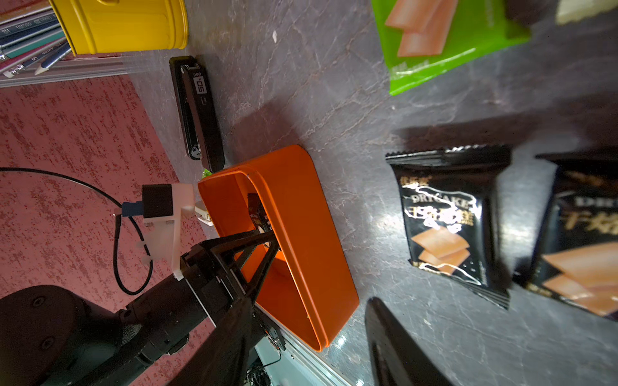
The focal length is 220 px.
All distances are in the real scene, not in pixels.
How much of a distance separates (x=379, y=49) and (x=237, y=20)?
0.147 metres

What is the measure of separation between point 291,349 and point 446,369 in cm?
41.4

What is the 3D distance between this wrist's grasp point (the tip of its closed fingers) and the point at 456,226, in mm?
87

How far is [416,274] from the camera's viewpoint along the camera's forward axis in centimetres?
16.5

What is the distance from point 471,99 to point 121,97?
885 millimetres

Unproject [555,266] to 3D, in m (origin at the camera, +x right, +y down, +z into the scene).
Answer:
(0.103, 0.030, 0.089)

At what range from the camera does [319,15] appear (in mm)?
140

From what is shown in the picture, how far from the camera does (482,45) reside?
8.2cm

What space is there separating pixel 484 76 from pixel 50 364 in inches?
10.28

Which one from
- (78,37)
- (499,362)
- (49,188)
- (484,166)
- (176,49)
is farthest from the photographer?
(49,188)

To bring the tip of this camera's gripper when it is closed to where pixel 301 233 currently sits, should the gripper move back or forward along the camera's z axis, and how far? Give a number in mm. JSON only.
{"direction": "forward", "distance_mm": 92}

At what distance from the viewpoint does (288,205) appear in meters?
0.181

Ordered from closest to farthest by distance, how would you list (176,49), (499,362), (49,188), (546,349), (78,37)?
(546,349) → (499,362) → (78,37) → (176,49) → (49,188)

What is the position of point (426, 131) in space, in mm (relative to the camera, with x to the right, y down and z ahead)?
(68, -30, 121)

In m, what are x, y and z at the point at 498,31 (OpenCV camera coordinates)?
(0.069, -0.052, 0.077)

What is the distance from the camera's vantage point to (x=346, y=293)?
0.723 feet

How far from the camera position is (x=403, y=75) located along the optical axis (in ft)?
0.343

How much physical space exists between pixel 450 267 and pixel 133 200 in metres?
0.834

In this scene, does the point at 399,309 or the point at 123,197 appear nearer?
the point at 399,309

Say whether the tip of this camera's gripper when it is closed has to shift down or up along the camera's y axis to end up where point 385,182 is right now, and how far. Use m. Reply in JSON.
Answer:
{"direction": "up", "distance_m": 0.055}

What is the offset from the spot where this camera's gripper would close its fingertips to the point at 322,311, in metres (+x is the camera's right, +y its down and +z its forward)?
(0.015, 0.054, 0.103)

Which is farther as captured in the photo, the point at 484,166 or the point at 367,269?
the point at 367,269

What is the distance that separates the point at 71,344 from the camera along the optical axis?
5.06 inches

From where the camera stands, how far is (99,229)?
631mm

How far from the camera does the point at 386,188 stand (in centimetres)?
15.4

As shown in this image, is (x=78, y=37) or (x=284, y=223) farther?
(x=78, y=37)

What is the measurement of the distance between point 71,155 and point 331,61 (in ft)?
2.641
